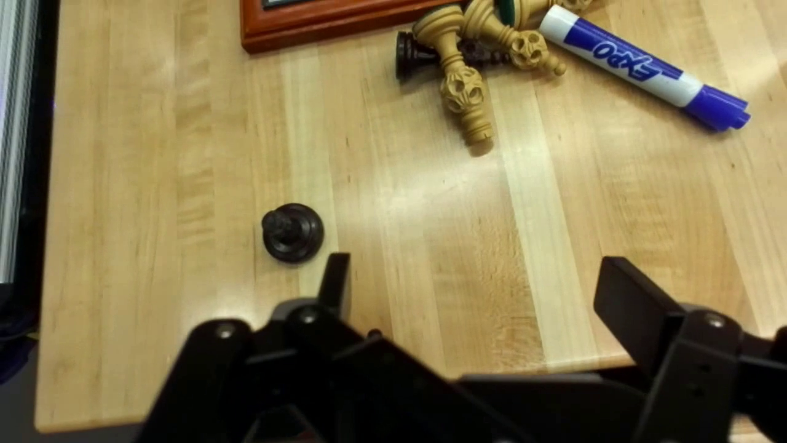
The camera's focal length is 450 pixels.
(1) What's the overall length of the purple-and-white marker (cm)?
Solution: 12.2
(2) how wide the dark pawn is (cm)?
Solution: 3.7
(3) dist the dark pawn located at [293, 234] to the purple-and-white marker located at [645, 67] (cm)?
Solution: 21.6
